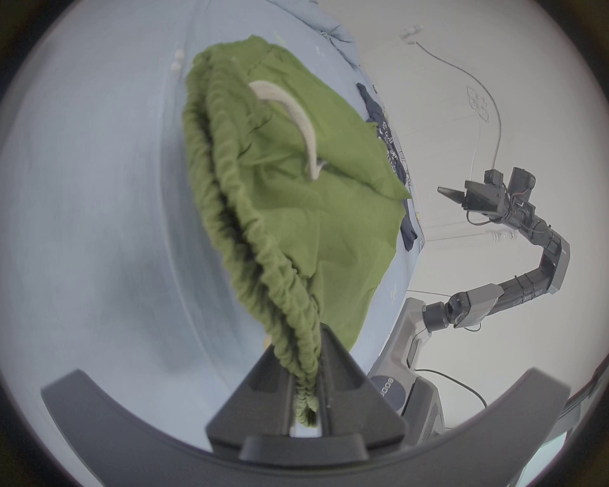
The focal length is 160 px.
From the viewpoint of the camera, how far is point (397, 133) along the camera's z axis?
0.76m

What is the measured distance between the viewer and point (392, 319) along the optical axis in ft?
1.03

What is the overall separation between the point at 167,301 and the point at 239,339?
0.162 ft

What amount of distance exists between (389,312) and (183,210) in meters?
0.37

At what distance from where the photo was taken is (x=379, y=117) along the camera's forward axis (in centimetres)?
41.3

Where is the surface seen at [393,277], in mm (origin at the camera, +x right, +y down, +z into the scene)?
(201, 76, 340)

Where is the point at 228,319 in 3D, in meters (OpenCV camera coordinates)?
(-0.047, 0.046, 0.089)

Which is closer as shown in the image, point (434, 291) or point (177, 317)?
point (177, 317)

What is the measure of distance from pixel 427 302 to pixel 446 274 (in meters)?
0.21

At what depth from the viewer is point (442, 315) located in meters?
0.35

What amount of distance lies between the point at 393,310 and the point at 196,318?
377mm

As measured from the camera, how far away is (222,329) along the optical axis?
85mm

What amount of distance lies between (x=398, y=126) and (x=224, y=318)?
1142 mm

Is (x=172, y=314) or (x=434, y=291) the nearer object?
(x=172, y=314)

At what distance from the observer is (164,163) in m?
0.07

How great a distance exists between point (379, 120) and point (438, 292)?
23.30 inches

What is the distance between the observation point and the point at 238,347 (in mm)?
89

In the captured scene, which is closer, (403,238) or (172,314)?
(172,314)

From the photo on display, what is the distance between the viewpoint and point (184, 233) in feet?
0.25

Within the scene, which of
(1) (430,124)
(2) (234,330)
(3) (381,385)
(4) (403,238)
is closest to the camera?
(2) (234,330)

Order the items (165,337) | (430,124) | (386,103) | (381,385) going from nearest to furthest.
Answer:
(165,337) → (381,385) → (430,124) → (386,103)

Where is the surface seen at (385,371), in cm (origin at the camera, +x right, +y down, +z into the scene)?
(14.6, 23.3, 23.1)

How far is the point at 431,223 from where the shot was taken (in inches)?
29.85
